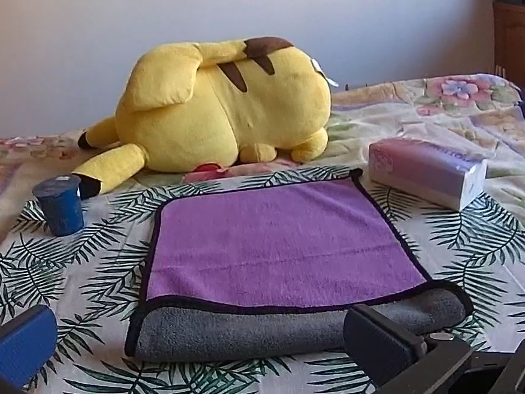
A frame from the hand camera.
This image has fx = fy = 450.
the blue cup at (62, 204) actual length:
7.9 cm
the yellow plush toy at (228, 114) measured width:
21.4 cm
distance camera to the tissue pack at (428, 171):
51.1 cm
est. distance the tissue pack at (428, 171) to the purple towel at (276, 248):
22.6 cm
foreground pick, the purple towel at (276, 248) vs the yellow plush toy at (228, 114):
the purple towel
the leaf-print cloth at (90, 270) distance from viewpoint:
48.8 cm
